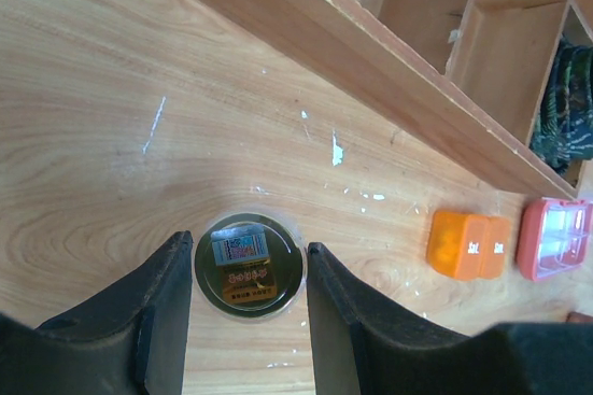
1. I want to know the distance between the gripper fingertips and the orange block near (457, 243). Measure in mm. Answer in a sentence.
The orange block near (457, 243) is located 155 mm from the end effector's fingertips.
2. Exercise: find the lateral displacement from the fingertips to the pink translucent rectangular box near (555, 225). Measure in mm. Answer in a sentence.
The side-to-side move that centers the gripper on the pink translucent rectangular box is 258 mm right.
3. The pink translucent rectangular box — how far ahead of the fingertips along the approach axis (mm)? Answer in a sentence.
The along-axis distance from the fingertips to the pink translucent rectangular box works out to 136 mm.
